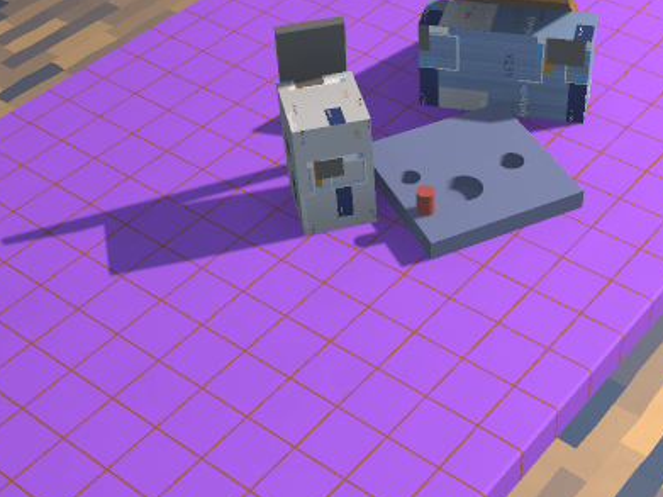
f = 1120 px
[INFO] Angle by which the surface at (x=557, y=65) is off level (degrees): 90 deg
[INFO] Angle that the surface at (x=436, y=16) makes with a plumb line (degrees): 90 deg
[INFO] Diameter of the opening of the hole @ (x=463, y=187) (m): 0.03 metres
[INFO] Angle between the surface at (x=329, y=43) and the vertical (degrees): 12 deg
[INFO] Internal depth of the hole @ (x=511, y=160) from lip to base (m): 0.01 metres
